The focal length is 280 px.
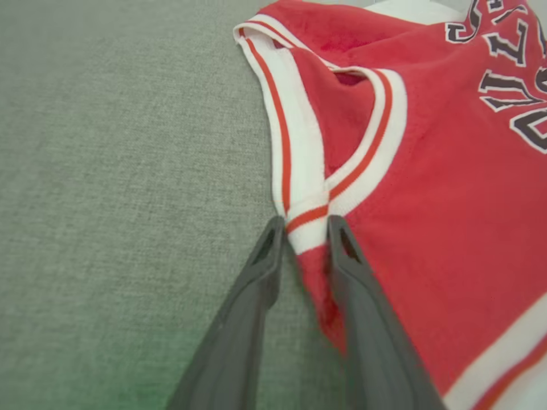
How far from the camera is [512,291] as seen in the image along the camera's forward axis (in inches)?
3.31

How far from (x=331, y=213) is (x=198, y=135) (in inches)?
2.67

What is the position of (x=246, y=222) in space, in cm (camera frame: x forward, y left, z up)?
(10.2, 1.0, -0.6)

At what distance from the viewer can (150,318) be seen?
0.274ft

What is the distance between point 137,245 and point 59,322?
0.098ft

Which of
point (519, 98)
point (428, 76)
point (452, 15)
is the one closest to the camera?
point (428, 76)

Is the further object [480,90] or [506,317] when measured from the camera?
[480,90]

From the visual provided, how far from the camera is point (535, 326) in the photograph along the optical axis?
0.255 feet

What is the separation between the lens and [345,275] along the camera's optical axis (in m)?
0.074

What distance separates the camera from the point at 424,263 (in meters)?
0.089

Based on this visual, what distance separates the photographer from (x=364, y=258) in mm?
78

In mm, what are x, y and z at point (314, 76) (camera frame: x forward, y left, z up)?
(134, -20, 63)

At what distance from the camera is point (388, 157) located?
0.108 metres

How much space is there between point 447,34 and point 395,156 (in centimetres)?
13.2

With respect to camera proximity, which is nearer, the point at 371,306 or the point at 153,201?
the point at 371,306

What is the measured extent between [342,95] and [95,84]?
11.8cm

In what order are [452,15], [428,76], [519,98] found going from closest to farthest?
[428,76] → [519,98] → [452,15]

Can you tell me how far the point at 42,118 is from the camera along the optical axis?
0.404 ft

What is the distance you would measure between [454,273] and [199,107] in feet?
0.422

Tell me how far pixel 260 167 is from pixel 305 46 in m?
0.097

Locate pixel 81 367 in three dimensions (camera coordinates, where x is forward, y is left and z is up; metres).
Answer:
(0.076, 0.053, -0.045)

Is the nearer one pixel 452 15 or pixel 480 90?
pixel 480 90

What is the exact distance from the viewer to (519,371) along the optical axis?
71 mm
